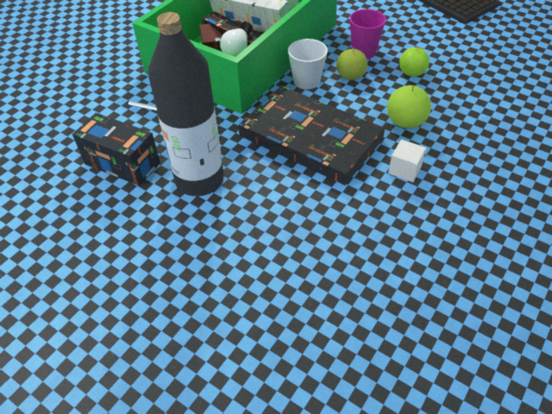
- nearer the camera, the cup at (307, 69) or pixel (9, 380): pixel (9, 380)
- 3D dist the cube at (406, 160) to the box at (312, 134): 7.0 inches
- measured distance the cup at (307, 69) to pixel (329, 155): 8.8 inches
- the box at (312, 134) depth (from camera): 38.2 inches
- pixel (329, 155) distance from lens: 36.7 inches
- depth at the cube at (406, 160): 35.4 inches
- camera range to pixel (423, 93): 38.4 inches
